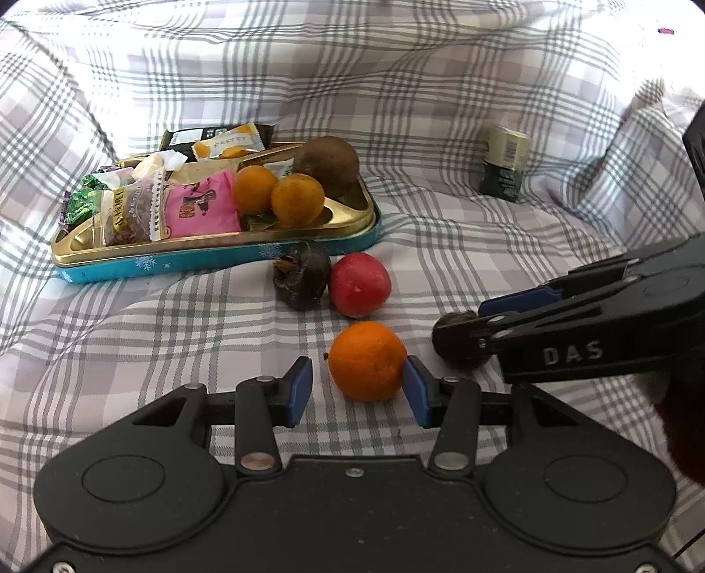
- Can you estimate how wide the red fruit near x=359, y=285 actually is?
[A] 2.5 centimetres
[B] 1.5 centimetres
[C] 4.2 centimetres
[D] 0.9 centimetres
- [C]
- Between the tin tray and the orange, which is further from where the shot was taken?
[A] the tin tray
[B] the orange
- [A]
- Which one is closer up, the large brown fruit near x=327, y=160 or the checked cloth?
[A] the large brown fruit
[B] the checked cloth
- [B]
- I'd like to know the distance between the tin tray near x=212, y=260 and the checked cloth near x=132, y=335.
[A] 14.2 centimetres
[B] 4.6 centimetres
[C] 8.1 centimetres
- [C]
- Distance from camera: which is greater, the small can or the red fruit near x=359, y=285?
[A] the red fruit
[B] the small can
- [B]
